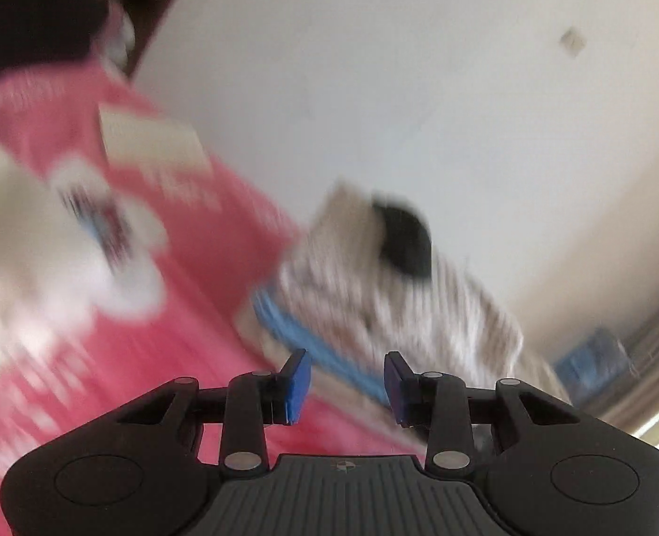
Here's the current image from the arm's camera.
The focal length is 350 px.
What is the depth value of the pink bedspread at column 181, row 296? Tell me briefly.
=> The pink bedspread at column 181, row 296 is at a depth of 14.3 in.
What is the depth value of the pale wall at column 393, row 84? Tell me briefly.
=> The pale wall at column 393, row 84 is at a depth of 44.0 in.
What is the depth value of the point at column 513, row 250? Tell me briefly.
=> The point at column 513, row 250 is at a depth of 47.9 in.
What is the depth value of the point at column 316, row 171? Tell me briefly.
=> The point at column 316, row 171 is at a depth of 52.4 in.
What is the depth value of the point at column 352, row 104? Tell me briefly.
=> The point at column 352, row 104 is at a depth of 46.7 in.
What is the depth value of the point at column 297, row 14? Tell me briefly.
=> The point at column 297, row 14 is at a depth of 43.1 in.
